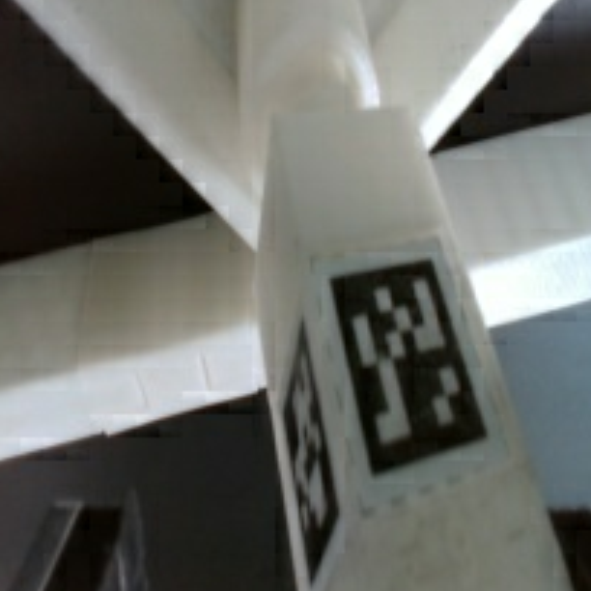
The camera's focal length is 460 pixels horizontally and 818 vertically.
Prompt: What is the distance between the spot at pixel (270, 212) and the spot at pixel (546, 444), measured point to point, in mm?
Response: 248mm.

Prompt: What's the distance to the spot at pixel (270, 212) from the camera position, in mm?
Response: 87mm.

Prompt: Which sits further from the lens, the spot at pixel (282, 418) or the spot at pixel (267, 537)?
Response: The spot at pixel (267, 537).

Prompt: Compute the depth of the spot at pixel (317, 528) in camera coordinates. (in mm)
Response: 75mm.

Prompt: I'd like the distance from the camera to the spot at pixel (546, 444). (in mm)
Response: 272mm.

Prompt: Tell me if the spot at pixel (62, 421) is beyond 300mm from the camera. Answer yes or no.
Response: No.

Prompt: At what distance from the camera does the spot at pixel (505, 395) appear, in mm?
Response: 73mm.

